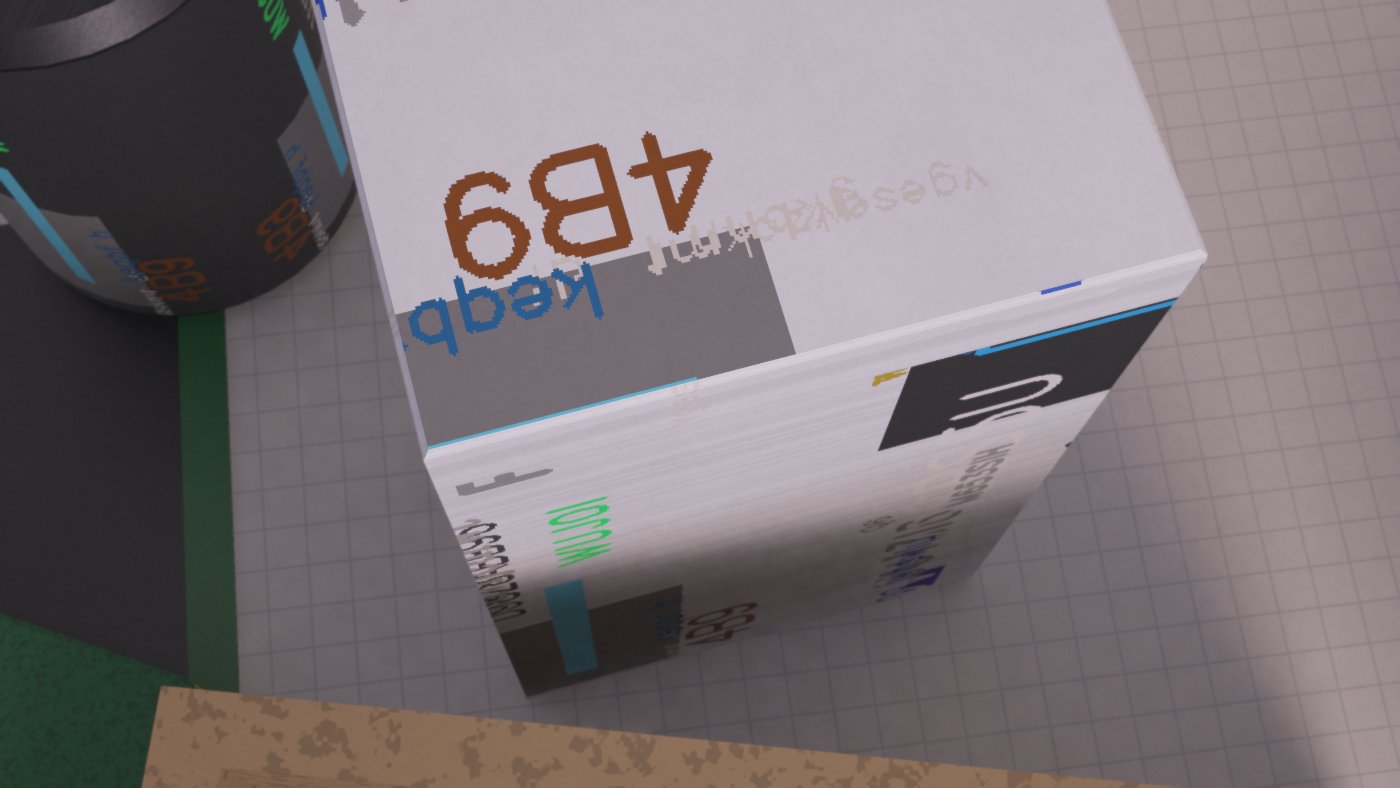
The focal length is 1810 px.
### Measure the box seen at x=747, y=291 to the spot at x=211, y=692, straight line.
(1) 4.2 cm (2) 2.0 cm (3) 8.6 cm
3

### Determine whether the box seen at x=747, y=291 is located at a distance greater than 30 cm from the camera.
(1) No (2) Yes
1

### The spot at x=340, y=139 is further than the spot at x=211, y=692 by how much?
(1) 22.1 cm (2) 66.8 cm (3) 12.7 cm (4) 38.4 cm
3

